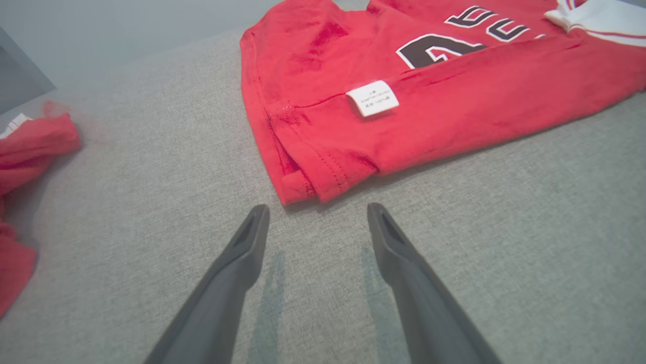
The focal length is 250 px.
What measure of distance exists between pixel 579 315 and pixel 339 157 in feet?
0.484

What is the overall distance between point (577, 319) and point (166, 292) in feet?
0.695

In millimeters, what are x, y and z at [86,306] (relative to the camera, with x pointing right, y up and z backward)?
(-125, -69, -127)

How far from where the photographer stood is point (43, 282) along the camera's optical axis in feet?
0.444

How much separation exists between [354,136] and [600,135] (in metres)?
0.179

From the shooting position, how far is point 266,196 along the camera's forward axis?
6.12 inches

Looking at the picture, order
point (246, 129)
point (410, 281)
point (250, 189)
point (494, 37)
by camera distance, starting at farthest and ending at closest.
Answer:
point (494, 37), point (246, 129), point (250, 189), point (410, 281)

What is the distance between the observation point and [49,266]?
141 mm

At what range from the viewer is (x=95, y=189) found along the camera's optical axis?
0.170m

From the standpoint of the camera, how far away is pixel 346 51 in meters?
0.231

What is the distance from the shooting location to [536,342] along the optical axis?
0.115m

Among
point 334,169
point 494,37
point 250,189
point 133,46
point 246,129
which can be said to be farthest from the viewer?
point 133,46

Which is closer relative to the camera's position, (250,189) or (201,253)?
(201,253)

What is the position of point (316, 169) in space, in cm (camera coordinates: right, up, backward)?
(-0.3, 0.4, -13.4)

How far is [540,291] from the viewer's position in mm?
124

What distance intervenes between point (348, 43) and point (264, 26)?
0.088m

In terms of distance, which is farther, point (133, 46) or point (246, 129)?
point (133, 46)

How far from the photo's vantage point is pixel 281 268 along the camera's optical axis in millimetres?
132

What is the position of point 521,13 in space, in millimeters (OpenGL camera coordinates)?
(217, 177, -259)

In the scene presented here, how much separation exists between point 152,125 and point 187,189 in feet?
0.278

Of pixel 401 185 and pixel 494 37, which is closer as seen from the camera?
pixel 401 185

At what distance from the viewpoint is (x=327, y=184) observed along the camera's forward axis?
13.2 cm

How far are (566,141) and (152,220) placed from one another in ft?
0.909
